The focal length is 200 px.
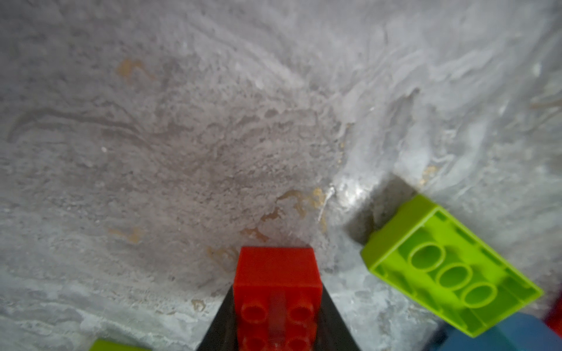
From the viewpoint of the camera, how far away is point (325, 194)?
7.5 cm

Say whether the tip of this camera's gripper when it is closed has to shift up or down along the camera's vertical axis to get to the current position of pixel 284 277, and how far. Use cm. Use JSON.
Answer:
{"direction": "up", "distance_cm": 1.7}

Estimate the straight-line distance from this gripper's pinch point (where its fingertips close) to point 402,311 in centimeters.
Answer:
6.5

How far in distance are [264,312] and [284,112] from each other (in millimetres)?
66

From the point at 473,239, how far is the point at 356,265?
0.041m

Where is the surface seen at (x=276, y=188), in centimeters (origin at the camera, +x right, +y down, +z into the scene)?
(0.0, 0.3, 7.4)

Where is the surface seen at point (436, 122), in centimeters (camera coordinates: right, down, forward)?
(5.3, -1.8, 6.5)

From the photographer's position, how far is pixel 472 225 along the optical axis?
7.9 centimetres

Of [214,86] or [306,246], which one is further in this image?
[306,246]

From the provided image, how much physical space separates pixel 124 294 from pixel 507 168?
16.8cm

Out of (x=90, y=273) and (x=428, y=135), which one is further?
(x=90, y=273)

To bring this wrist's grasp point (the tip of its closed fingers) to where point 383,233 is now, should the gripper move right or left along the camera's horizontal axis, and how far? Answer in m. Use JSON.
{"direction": "right", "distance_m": 0.040}

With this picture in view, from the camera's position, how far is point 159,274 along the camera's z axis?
9.0 centimetres

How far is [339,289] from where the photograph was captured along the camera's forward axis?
0.093m

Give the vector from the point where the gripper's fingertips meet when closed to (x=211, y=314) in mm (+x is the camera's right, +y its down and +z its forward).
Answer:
(-32, 13, 4)

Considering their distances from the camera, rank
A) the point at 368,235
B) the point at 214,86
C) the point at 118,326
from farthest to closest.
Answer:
the point at 118,326 → the point at 368,235 → the point at 214,86

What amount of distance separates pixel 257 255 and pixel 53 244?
8.8 centimetres

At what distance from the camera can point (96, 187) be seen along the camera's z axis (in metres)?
0.074

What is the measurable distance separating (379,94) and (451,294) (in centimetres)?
8.5

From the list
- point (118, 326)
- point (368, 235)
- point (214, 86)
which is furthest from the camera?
point (118, 326)

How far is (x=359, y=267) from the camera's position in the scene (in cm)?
8.8

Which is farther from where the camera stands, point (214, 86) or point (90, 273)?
point (90, 273)

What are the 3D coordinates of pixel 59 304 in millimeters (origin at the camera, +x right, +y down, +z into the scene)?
(-108, 59, 98)

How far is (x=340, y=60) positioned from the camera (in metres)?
0.059

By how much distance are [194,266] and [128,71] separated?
0.073 meters

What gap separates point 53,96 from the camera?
63mm

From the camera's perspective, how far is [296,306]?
68mm
